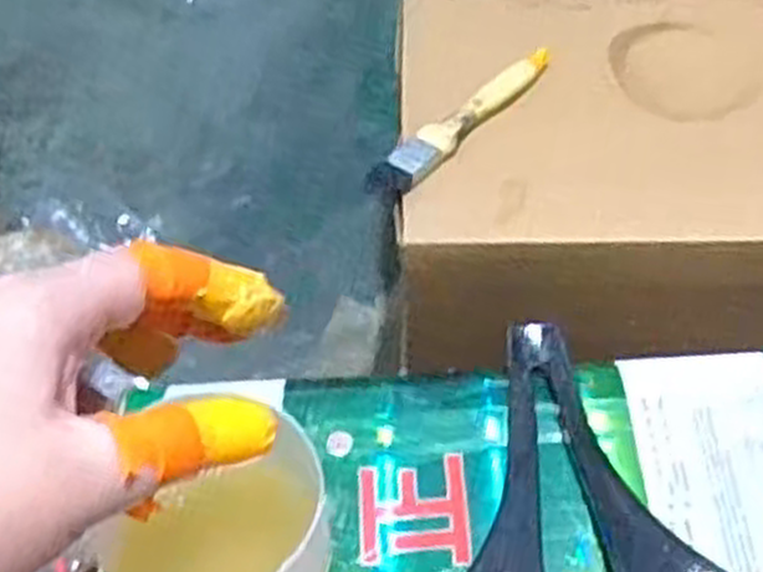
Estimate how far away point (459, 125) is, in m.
0.60
